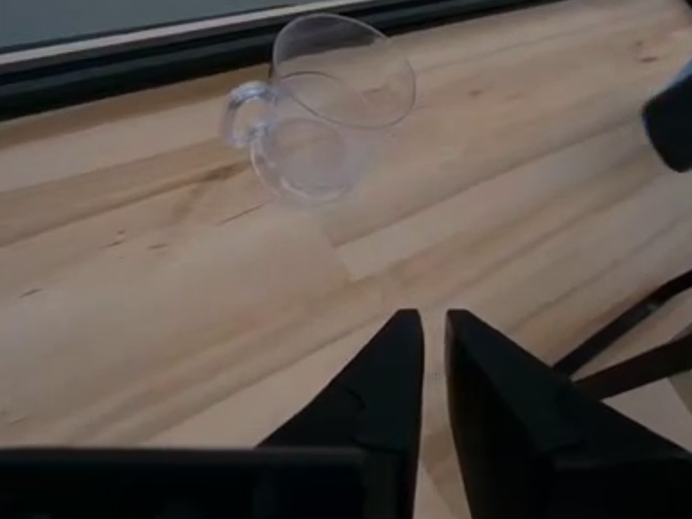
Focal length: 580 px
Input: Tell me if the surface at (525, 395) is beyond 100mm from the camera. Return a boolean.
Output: False
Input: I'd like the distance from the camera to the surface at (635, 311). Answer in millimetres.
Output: 384mm.
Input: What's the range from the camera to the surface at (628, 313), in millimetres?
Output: 381mm.
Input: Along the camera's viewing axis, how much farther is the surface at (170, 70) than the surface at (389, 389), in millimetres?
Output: 263mm.
